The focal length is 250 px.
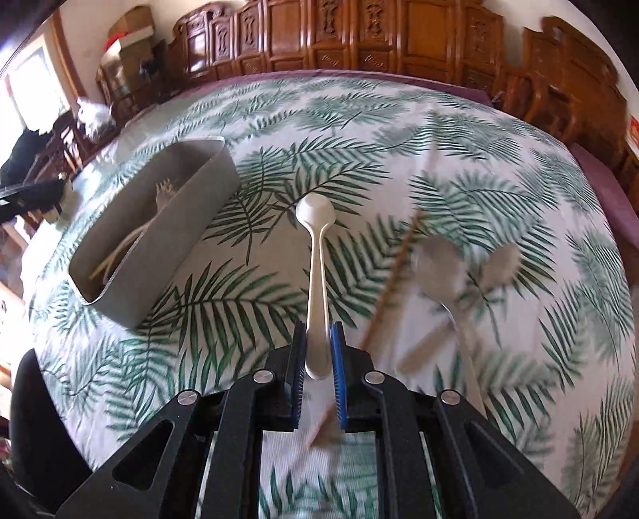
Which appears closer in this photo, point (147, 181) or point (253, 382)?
point (253, 382)

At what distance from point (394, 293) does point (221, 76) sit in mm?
1687

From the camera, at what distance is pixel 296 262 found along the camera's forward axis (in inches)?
7.48

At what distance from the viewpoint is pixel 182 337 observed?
0.166 m

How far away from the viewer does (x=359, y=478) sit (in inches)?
4.13

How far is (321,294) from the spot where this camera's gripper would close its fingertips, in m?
0.024

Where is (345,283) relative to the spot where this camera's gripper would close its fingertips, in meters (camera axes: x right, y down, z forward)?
(0.019, -0.026, 0.047)

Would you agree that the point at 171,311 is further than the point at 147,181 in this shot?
No

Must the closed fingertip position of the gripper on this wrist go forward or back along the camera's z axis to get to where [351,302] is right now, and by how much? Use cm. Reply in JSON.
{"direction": "forward", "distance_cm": 3.8}

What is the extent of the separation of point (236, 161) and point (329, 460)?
32.4 centimetres

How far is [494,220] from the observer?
0.191m

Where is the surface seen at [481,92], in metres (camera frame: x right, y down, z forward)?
(0.688, -0.743, 0.654)

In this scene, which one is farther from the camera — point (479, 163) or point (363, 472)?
point (479, 163)

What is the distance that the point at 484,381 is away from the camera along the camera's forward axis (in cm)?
12.4

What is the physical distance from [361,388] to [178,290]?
0.582 ft

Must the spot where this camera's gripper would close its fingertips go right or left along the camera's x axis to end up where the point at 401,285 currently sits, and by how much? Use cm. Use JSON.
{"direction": "right", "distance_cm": 5.9}

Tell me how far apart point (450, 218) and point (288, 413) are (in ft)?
0.673

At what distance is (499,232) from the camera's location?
0.603 feet

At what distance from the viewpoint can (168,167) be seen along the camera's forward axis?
0.835 feet

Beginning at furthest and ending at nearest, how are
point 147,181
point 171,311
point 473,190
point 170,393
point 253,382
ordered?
point 147,181 → point 473,190 → point 171,311 → point 170,393 → point 253,382

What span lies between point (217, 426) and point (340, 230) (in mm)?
170

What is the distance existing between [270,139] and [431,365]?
12.84 inches

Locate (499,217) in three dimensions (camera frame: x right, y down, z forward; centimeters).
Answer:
(17.9, -5.1, 19.2)

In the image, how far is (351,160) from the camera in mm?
254

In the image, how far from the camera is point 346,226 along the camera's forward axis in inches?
8.03

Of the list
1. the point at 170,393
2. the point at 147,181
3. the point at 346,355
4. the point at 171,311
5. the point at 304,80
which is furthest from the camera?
the point at 304,80

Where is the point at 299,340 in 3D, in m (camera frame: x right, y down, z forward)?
(-0.008, 0.031, 0.105)
